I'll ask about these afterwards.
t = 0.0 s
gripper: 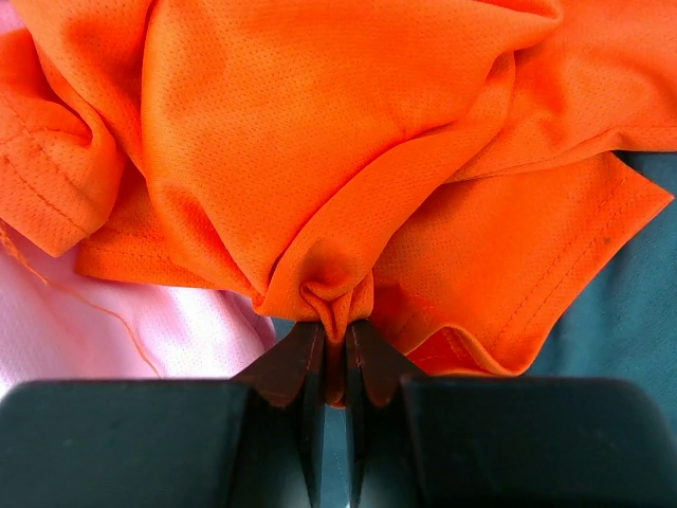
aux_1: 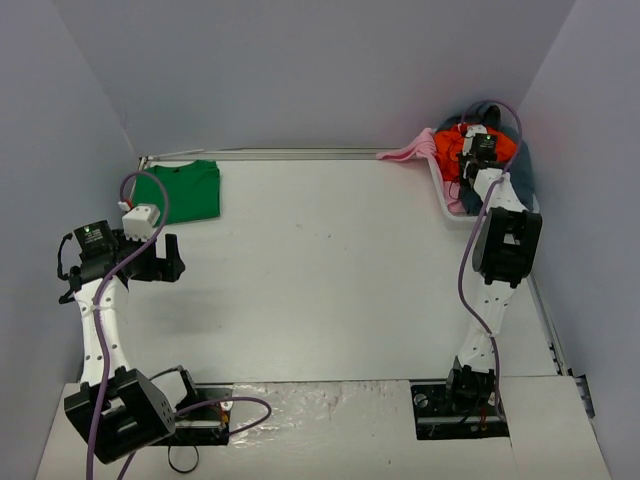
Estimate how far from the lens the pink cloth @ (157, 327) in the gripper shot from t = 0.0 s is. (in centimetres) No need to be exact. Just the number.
15
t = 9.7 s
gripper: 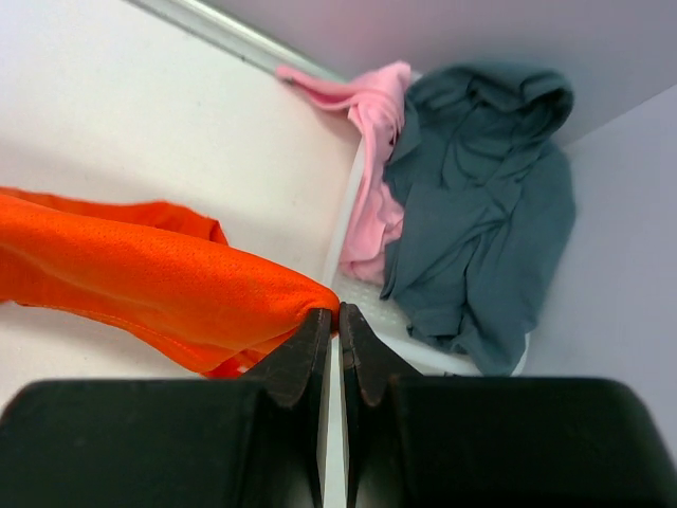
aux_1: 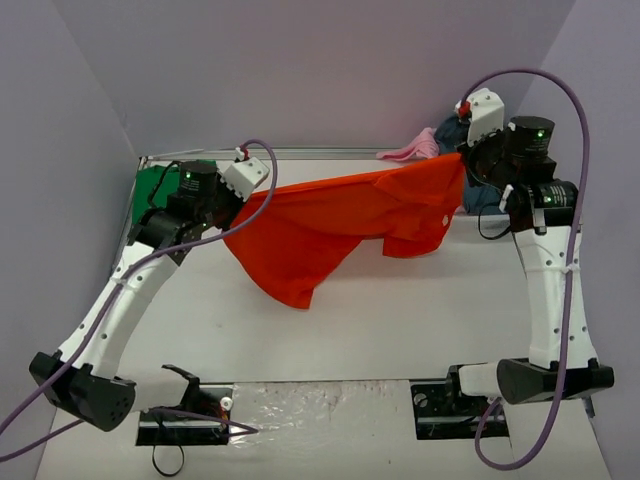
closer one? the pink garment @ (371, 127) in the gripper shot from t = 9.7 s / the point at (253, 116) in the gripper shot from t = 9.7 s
pink garment @ (371, 127) in the gripper shot from t = 9.7 s
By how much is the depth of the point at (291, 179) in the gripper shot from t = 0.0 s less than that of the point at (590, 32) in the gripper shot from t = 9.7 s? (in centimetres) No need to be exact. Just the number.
31
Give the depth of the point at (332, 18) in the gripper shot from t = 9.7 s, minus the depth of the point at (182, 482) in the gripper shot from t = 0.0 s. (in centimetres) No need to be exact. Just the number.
49
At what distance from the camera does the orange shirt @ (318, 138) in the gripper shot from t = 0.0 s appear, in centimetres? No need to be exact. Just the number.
11
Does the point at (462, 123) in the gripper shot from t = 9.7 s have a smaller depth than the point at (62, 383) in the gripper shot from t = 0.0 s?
No.
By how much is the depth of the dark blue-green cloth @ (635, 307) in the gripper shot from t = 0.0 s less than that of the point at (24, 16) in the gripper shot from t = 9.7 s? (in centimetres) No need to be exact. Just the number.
34
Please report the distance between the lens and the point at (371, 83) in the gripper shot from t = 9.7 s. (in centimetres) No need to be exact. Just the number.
51
